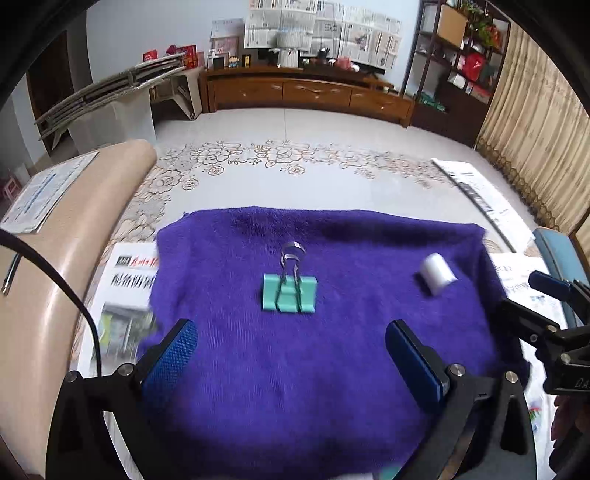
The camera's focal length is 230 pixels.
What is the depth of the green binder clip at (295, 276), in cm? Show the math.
Physical size ~ 4.0 cm
Endpoints: (263, 275), (315, 278)
Size in pixels = sqrt((315 - 263)**2 + (278 - 275)**2) = 52 px
Depth = focal length * physical size / size in pixels = 230 * 4.0 / 52 = 17.7 cm
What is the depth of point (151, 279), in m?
0.19
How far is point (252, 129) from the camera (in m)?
1.34
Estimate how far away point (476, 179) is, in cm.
38.7
